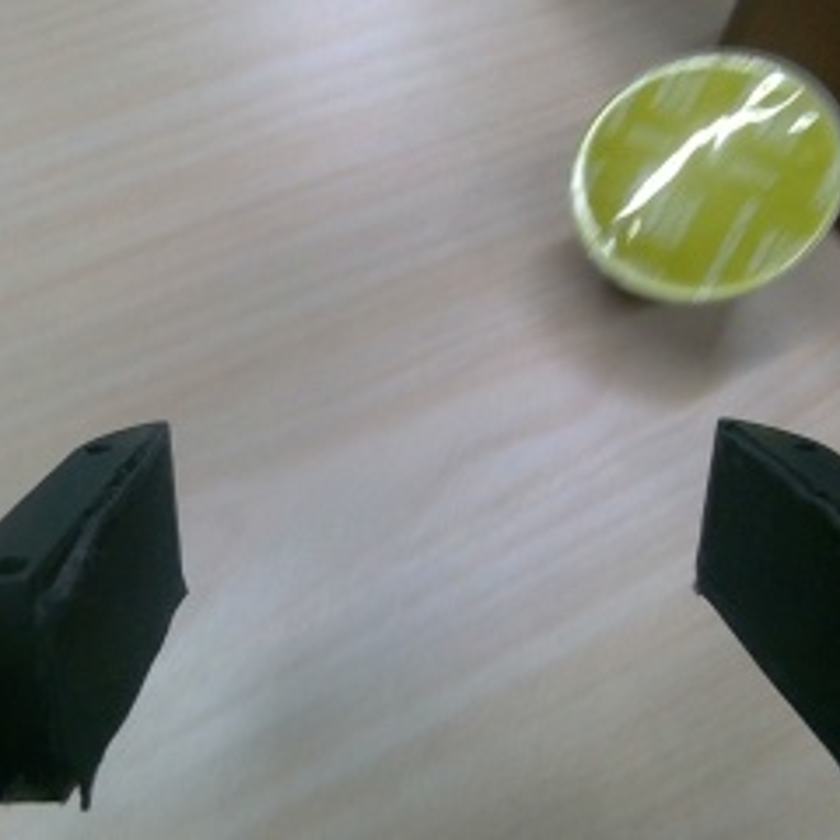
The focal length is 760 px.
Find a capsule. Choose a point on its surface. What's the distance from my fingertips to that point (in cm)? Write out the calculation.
Where the fingertips would meet: at (432, 470), depth: about 11.4 cm
Capsule: at (712, 176), depth: about 15.4 cm
Forward = object depth - fingertip depth = 15.4 - 11.4 = 4.0 cm
Right of the fingertips: about 6.0 cm
Down from the fingertips: about -5.7 cm
Total distance = sqrt(forward^2 + right^2 + down^2) = sqrt(4.0^2 + 6.0^2 + (-5.7)^2) = 9.2 cm
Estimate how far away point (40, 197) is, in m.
0.20
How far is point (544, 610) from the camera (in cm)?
15.2
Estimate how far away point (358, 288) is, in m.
0.19
